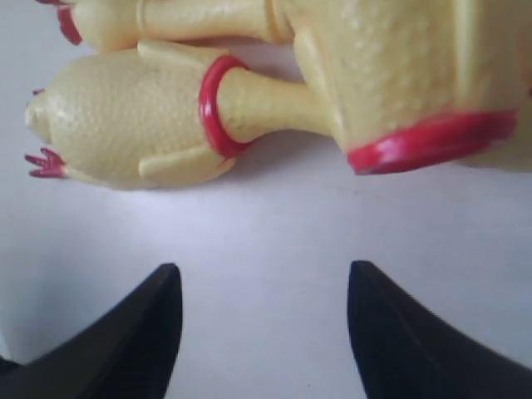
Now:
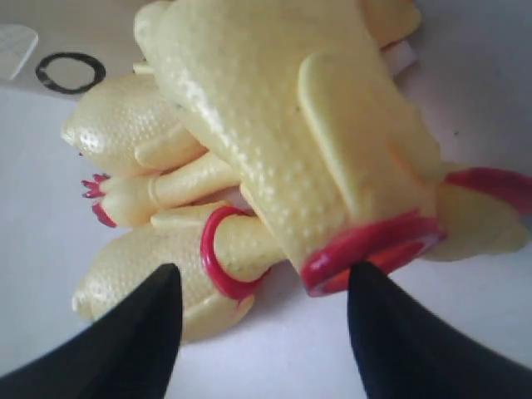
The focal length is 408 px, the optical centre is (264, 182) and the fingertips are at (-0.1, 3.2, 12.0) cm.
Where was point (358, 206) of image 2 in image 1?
[470, 89]
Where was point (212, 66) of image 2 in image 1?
out of view
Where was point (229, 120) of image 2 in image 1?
out of view
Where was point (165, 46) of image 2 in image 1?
out of view
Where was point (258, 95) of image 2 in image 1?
out of view
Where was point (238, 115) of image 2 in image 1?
out of view
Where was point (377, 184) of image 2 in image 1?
[497, 70]
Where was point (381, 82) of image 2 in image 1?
out of view
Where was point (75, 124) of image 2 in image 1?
out of view
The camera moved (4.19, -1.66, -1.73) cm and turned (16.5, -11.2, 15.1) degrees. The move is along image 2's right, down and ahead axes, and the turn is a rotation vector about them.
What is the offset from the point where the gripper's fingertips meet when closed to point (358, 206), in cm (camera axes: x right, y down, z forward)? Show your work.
Match in image 1: (470, 89)
Lens distortion: small
Without the rotation = (470, 89) rotated by (-16.5, 11.2, -15.1) degrees = (550, 138)
Shift in x = 550 - 358 = 192 px
Pixels from centre = 550 - 264 = 286 px
Depth = (focal length * move right - pixels from centre * move ahead) / shift = (408 * 4.19 - 286 * (-1.73)) / 192 = (1709.52 - (-494.78)) / 192 = 2204.3 / 192 = 11.5 cm
Right of the camera = (x - centre x) * depth / focal length = (358 - 264) * 11.5 / 408 = 2.6 cm
Down from the camera = (y - centre y) * depth / focal length = (206 - 182) * 11.5 / 408 = 0.7 cm
From the fingertips = (right, down, depth) - fingertips = (2.6, 0.7, 11.5) - (-0.1, 3.2, 12.0) = (2.7, -2.5, -0.5) cm
Would the fingertips close on that exact spot? no
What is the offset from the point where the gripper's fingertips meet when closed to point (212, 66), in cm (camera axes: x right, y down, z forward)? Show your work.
Match in image 1: out of view, so can't triangulate
Depth ~ 13.1 cm
Right of the camera = (x - centre x) * depth / focal length = (212 - 264) * 13.1 / 408 = -1.7 cm
Down from the camera = (y - centre y) * depth / focal length = (66 - 182) * 13.1 / 408 = -3.7 cm
From the fingertips = (right, down, depth) - fingertips = (-1.7, -3.7, 13.1) - (-0.1, 3.2, 12.0) = (-1.6, -6.9, 1.1) cm
Would the fingertips close on that exact spot? no
